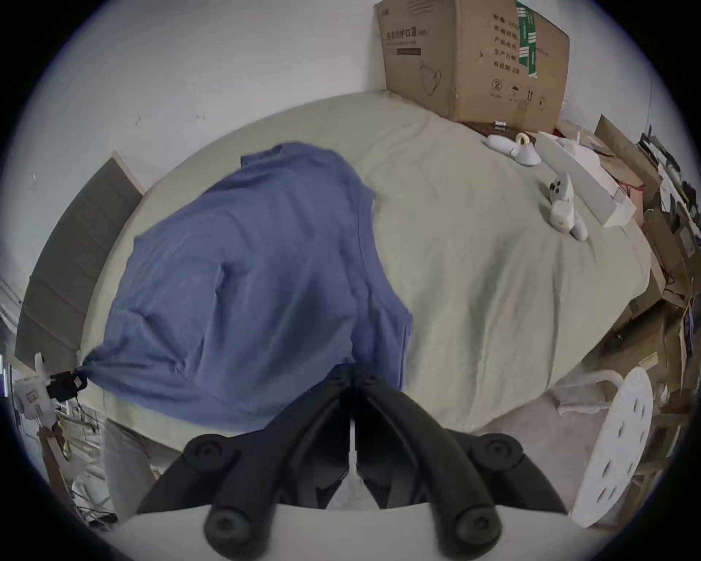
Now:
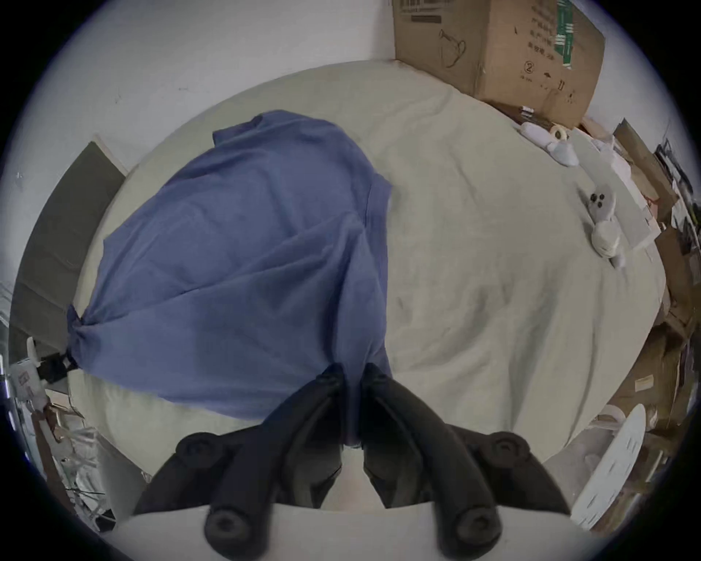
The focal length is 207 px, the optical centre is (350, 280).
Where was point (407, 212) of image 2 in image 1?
[387, 209]
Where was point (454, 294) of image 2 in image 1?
[420, 257]
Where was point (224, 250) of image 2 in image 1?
[257, 239]
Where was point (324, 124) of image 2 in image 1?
[330, 153]
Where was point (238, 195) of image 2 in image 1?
[266, 203]
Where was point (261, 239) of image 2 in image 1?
[286, 230]
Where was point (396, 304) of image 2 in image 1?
[379, 264]
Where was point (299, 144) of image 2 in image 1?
[310, 167]
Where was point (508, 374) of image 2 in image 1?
[469, 310]
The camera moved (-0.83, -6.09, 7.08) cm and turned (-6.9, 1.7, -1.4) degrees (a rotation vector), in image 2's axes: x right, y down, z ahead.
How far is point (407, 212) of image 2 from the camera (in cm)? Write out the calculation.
In image 1: (387, 209)
Lens distortion: small
Corrected for the turn = (387, 209) rotated by (6.9, -1.7, 1.4) degrees = (384, 181)
Disparity in y = 181 − 212 = -31 px
Pixels from centre = 181 − 280 = -99 px
Depth = (focal length × move down − pixels from centre × move ahead) / disparity = (207 × (-6.09) − (-99) × 7.08) / (-31) = (-1260.63 − (-700.92)) / (-31) = -559.71 / (-31) = 18.1 cm
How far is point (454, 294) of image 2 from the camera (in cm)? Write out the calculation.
In image 1: (420, 257)
Lens distortion: too large to triangulate
Depth ≈ 14.7 cm
